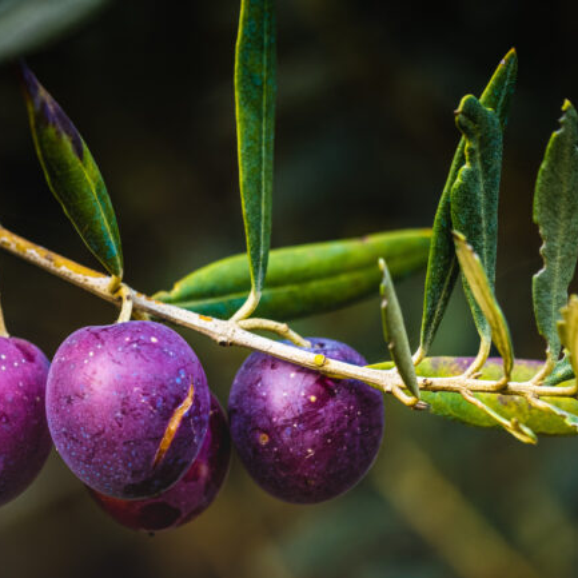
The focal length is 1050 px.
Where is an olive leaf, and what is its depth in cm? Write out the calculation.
Position in the image: (442, 219)
Edge pixels: (423, 350), (511, 48)
Size in the image = √((511 - 423)² + (350 - 48)²) = 315 px
Actual size ≈ 3.7 cm
Distance = focal length × actual size / size in the image = 1050 × 3.7 / 315 = 12.3 cm
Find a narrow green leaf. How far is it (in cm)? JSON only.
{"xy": [530, 415], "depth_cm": 12.7}
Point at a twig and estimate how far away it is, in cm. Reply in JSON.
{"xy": [140, 302], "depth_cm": 12.9}
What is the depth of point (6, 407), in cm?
12.4
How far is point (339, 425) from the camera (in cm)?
12.6
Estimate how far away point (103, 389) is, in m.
0.115
